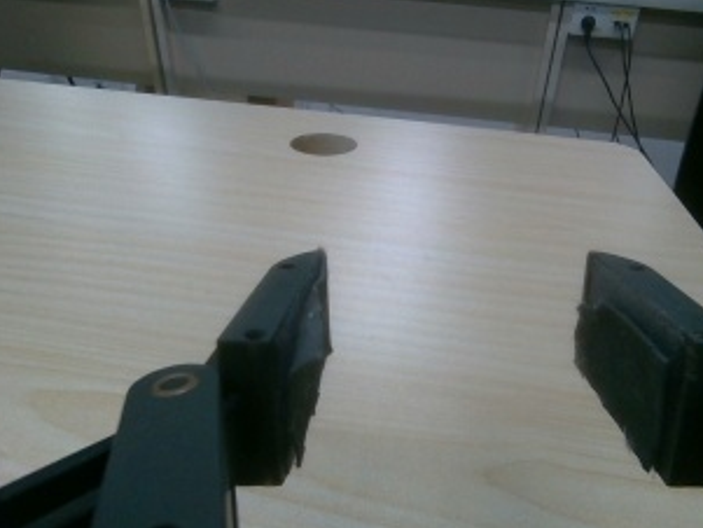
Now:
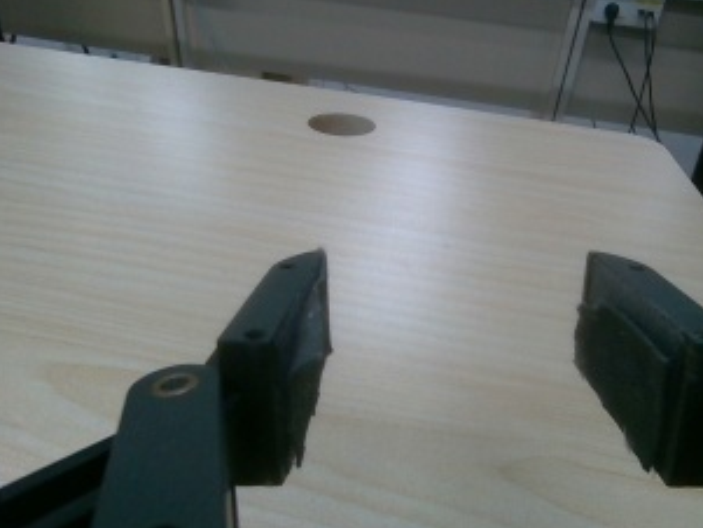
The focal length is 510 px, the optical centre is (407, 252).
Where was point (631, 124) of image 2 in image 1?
[614, 133]
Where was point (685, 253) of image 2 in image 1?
[664, 255]
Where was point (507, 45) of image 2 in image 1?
[488, 61]
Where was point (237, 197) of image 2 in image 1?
[221, 219]
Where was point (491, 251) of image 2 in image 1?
[474, 261]
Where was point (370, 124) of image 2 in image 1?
[351, 143]
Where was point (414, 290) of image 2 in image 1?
[399, 303]
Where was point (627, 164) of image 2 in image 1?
[606, 171]
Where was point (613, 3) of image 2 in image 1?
[588, 16]
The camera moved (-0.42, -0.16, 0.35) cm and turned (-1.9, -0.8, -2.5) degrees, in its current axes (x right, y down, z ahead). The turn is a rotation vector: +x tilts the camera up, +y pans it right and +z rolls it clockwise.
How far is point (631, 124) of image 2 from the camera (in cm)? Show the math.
Same point in image 1: (614, 133)
Lens distortion: small
Corrected for the turn = (614, 133) rotated by (1.9, 0.8, 2.5) degrees = (630, 124)
Parallax in x = 630 - 631 = -1 px, too small to triangulate
Depth ≈ 149.7 cm
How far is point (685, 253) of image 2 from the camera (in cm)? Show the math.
Same point in image 1: (664, 255)
Lens distortion: small
Corrected for the turn = (664, 255) rotated by (1.9, 0.8, 2.5) degrees = (673, 249)
Parallax in x = 673 - 685 = -12 px
Pixels from centre = 673 - 407 = 266 px
Depth = (focal length × move right - pixels from centre × move ahead) / parallax = (510 × (-0.42) - 266 × 0.35) / (-12) = (-214.2 - 93.1) / (-12) = -307.3 / (-12) = 25.6 cm
